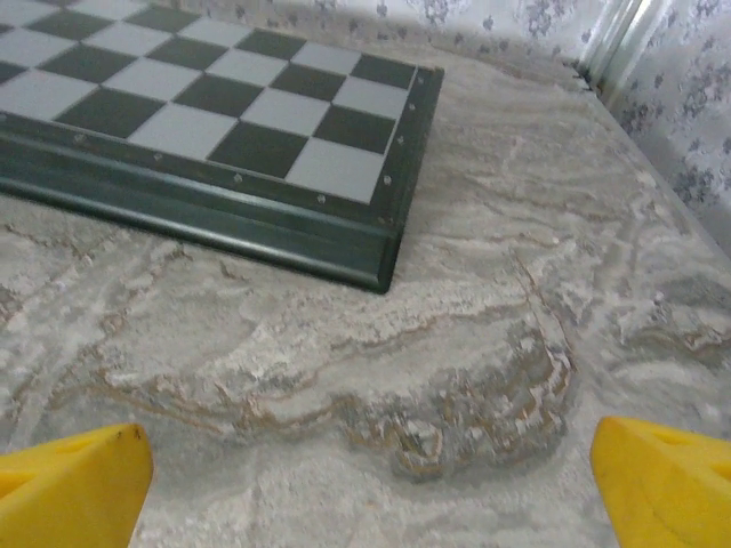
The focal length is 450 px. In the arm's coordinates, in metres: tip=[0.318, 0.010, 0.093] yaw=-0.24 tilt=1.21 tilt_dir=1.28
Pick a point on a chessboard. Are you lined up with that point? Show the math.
Chessboard: pixel (257, 143)
Going straight down, the gripper lands at: (342, 539)
Error right in the image: about -0.052 m
Error up in the image: about 0.163 m
Image right, in the arm's axes = (cos(yaw), sin(yaw)) = (cos(-0.24), sin(-0.24)) = (0.971, -0.238)
Image up, in the arm's axes = (-sin(yaw), cos(yaw)) = (0.238, 0.971)
Move = error right * image right + error up * image up = -0.052 * (0.971, -0.238) + 0.163 * (0.238, 0.971) = (-0.012, 0.171) m
Goal = tip + move = (0.318, 0.010) + (-0.012, 0.171) = (0.306, 0.181) m
Length of the move = sqrt((-0.012)^2 + 0.171^2) = 0.171 m
Lined up (within 0.02 m)? 0.171 >= 0.02, so no
